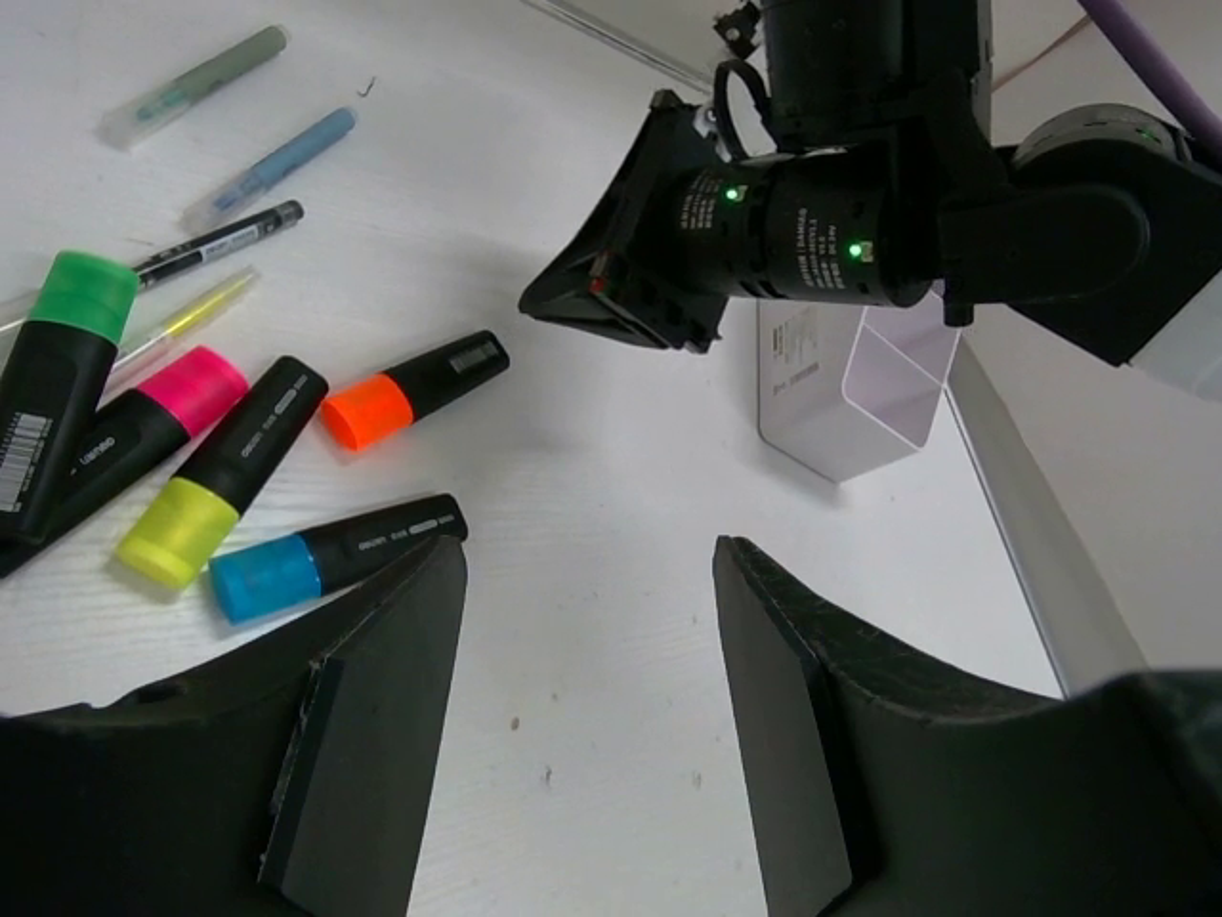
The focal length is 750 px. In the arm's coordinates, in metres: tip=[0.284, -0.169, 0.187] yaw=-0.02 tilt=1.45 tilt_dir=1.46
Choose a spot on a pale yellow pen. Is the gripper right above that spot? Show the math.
Pale yellow pen: pixel (138, 354)
Spot straight below the gripper: (304, 713)
Offset right in the image ≈ -0.089 m
Offset up in the image ≈ 0.117 m
Image right, in the arm's axes = (cos(yaw), sin(yaw)) = (cos(-0.02), sin(-0.02)) = (1.000, -0.020)
Image up, in the arm's axes = (-sin(yaw), cos(yaw)) = (0.020, 1.000)
Move = offset right · image right + offset up · image up = -0.089 · (1.000, -0.020) + 0.117 · (0.020, 1.000) = (-0.087, 0.119) m
Goal = tip + move = (0.284, -0.169) + (-0.087, 0.119) = (0.197, -0.050) m
Distance to move = √((-0.087)² + 0.119²) = 0.147 m
Lined up (within 0.02 m)? 0.147 ≥ 0.02, so no
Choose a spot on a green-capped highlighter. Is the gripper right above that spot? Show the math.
Green-capped highlighter: pixel (65, 348)
Spot straight below the gripper: (304, 713)
Offset right in the image ≈ -0.107 m
Offset up in the image ≈ 0.098 m
Image right, in the arm's axes = (cos(yaw), sin(yaw)) = (cos(-0.02), sin(-0.02)) = (1.000, -0.020)
Image up, in the arm's axes = (-sin(yaw), cos(yaw)) = (0.020, 1.000)
Move = offset right · image right + offset up · image up = -0.107 · (1.000, -0.020) + 0.098 · (0.020, 1.000) = (-0.105, 0.100) m
Goal = tip + move = (0.284, -0.169) + (-0.105, 0.100) = (0.179, -0.069) m
Distance to move = √((-0.105)² + 0.100²) = 0.145 m
Lined up (within 0.02 m)? 0.145 ≥ 0.02, so no
